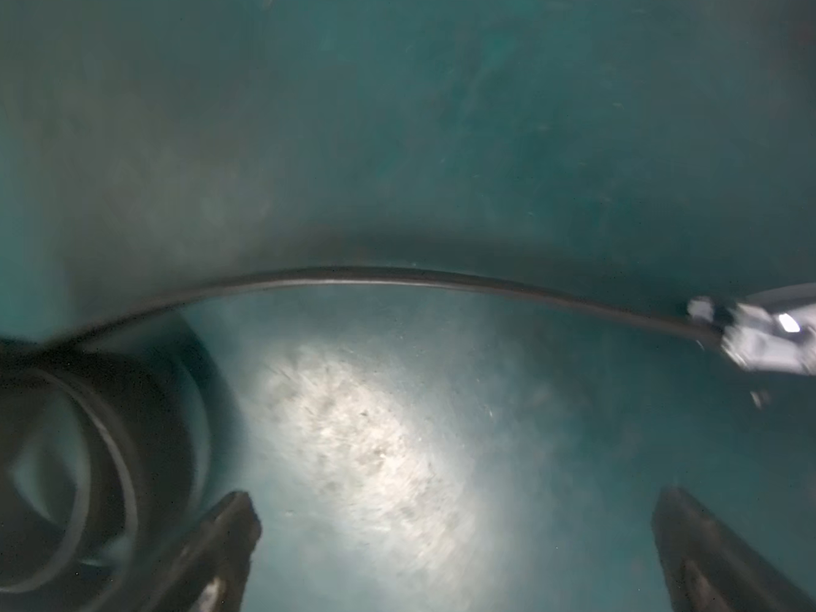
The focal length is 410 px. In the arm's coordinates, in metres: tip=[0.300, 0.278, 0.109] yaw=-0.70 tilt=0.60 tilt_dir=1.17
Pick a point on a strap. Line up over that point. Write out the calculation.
Strap: at (357, 277)
Where the gripper would land: (486, 426)
Offset right in the image ≈ -0.065 m
Offset up in the image ≈ 0.066 m
Image right, in the arm's axes = (cos(yaw), sin(yaw)) = (cos(-0.70), sin(-0.70)) = (0.765, -0.644)
Image up, in the arm's axes = (-sin(yaw), cos(yaw)) = (0.644, 0.765)
Move = offset right × image right + offset up × image up = -0.065 × (0.765, -0.644) + 0.066 × (0.644, 0.765) = (-0.007, 0.092) m
New position = tip + move = (0.300, 0.278) + (-0.007, 0.092) = (0.293, 0.370) m
Distance to move = √((-0.007)² + 0.092²) = 0.092 m
Lined up before the move (within 0.02 m)? 0.092 ≥ 0.02, so no
